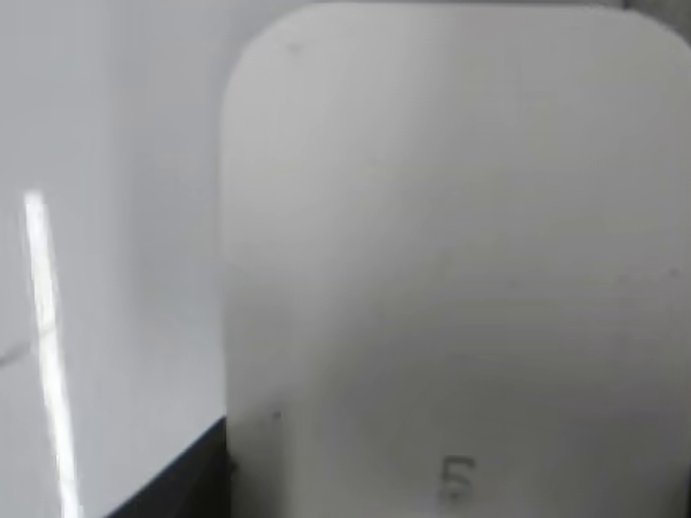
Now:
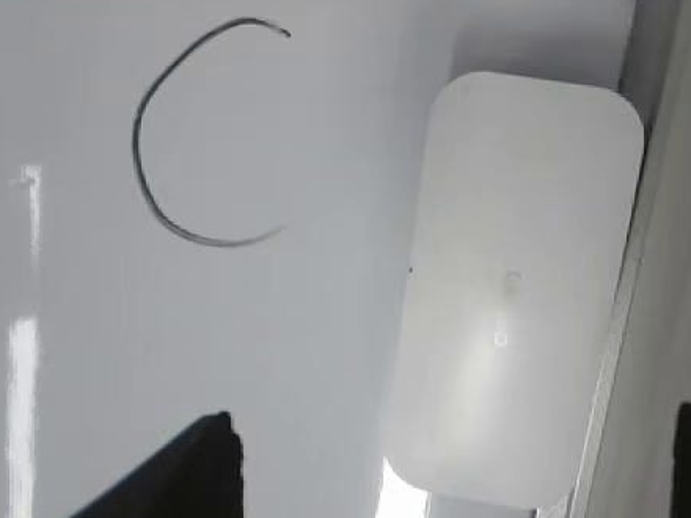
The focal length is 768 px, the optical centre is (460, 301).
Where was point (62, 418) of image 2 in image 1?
out of view
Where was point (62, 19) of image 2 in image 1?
out of view
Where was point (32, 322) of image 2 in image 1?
out of view
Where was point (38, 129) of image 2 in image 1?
out of view
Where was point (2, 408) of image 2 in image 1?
out of view
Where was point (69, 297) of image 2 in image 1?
out of view
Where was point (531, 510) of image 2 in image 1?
out of view
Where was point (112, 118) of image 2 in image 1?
out of view
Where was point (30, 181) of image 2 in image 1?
out of view
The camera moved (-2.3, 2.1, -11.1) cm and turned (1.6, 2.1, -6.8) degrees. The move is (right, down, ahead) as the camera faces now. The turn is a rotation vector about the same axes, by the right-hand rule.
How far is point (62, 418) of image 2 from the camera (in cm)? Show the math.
Same point in image 1: out of view, so can't triangulate
Depth ≈ 28.1 cm
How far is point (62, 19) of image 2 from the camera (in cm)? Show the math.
Same point in image 1: out of view, so can't triangulate
Depth ≈ 25.0 cm
